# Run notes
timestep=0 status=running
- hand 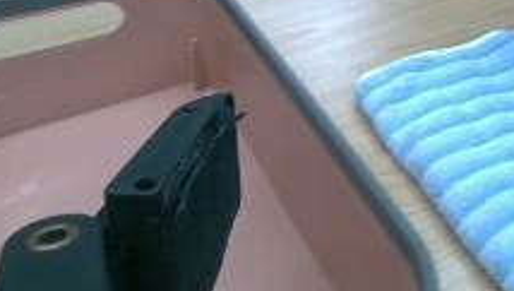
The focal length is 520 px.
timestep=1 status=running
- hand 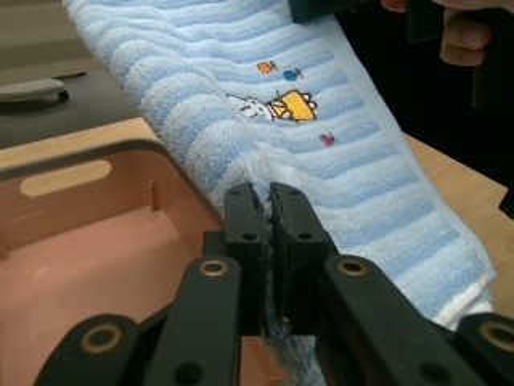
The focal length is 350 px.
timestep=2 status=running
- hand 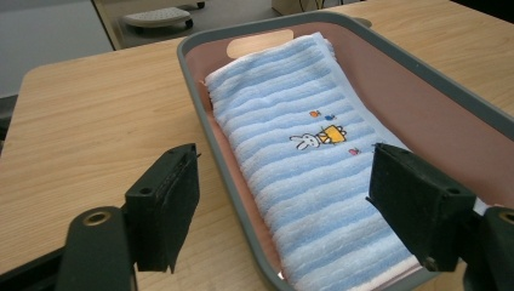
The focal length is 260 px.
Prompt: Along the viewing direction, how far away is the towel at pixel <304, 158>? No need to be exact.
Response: About 240 mm.

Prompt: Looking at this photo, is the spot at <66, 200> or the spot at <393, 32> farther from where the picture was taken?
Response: The spot at <393, 32>.

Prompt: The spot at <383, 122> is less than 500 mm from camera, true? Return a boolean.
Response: True

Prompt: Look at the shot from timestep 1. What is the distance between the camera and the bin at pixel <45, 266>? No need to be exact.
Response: About 316 mm.

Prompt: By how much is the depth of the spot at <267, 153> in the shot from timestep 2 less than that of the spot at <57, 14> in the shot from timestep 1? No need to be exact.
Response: 926 mm.

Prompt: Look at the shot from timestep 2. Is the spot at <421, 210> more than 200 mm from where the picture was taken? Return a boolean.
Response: False

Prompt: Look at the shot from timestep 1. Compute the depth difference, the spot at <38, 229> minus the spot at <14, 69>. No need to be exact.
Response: About -852 mm.

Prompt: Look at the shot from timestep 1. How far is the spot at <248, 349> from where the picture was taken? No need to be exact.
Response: About 278 mm.

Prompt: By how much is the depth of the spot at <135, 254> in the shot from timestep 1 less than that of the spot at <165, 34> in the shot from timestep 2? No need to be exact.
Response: 1388 mm.

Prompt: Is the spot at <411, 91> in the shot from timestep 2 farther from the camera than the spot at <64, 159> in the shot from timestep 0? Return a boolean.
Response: False

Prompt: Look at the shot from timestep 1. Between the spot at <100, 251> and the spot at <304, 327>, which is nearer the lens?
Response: The spot at <304, 327>.

